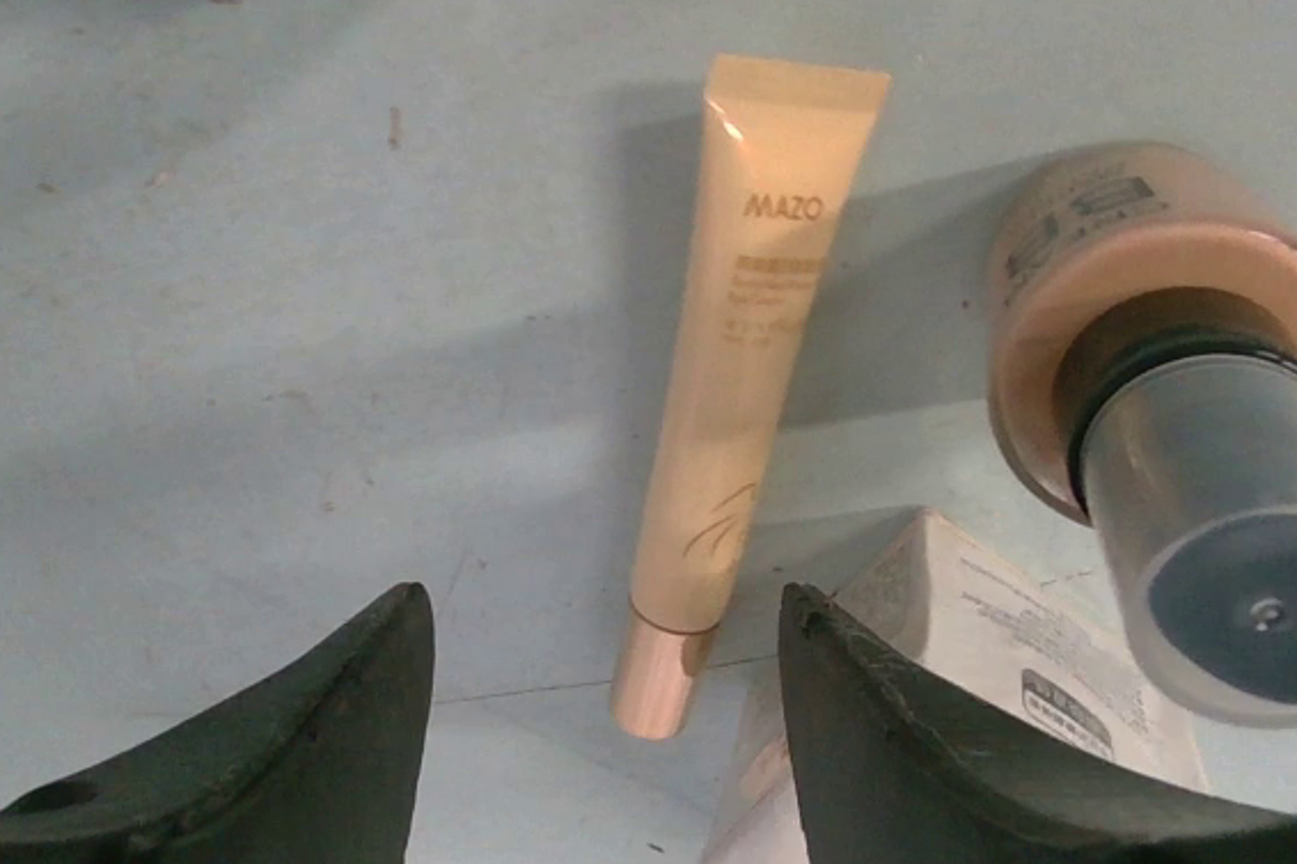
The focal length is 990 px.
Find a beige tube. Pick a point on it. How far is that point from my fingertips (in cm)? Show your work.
Where the fingertips would meet: pixel (604, 603), depth ≈ 14.9 cm
Beige tube: pixel (789, 113), depth ≈ 14.1 cm
Ahead = object depth - fingertip depth = 14.1 - 14.9 = -0.8 cm
Right of the fingertips ≈ 2.7 cm
Down from the fingertips ≈ -7.1 cm
Total distance = sqrt(ahead^2 + right^2 + down^2) = sqrt((-0.8)^2 + 2.7^2 + (-7.1)^2) = 7.6 cm
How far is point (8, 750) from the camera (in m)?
0.30
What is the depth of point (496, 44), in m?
0.16
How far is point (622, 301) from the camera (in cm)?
17.4
